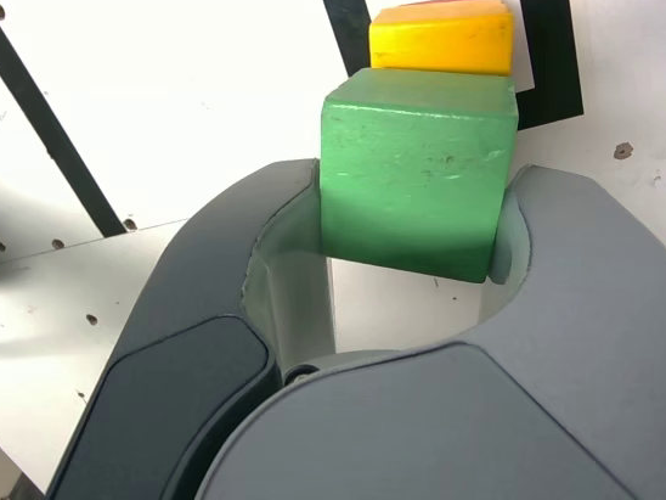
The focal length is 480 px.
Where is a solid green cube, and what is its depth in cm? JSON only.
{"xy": [416, 141], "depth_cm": 9.5}
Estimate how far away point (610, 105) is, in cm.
20.9
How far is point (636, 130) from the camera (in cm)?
21.2
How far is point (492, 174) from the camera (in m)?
0.09
